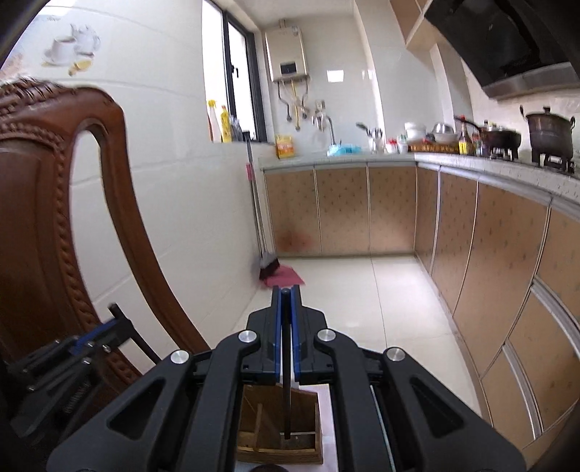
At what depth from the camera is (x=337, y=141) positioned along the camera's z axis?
182.7 cm

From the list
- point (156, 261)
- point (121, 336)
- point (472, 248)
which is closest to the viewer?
point (121, 336)

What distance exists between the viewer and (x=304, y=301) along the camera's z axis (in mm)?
1277

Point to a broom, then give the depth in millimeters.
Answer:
(268, 265), 1429 millimeters

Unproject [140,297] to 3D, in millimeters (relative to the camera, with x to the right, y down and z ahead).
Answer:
(-449, 186, 557)

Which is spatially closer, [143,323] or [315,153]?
[143,323]

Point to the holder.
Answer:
(279, 450)

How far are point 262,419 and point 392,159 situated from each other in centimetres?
157.1

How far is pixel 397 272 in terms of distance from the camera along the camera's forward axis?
1394mm

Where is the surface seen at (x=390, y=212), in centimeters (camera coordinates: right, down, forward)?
(74.6, -16.7, 150.0)

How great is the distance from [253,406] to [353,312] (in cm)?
101.4

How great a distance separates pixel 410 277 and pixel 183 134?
1513 millimetres

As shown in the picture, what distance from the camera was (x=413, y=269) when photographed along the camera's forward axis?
1.391m

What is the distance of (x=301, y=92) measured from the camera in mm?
1741

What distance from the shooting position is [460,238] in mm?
790

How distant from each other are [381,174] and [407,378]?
1573 mm

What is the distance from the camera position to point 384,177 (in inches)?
56.02

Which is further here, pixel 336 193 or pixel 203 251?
pixel 336 193

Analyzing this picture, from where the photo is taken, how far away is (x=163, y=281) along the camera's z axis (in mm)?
274
